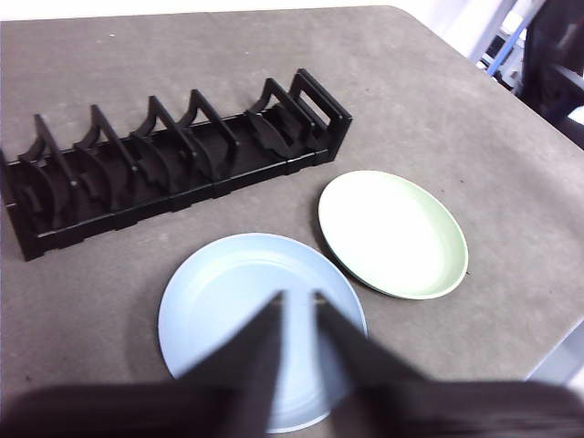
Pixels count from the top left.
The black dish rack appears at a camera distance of 405 mm.
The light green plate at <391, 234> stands 17 mm high.
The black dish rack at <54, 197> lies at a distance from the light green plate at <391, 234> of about 388 mm.
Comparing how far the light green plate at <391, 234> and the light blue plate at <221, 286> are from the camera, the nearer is the light blue plate.
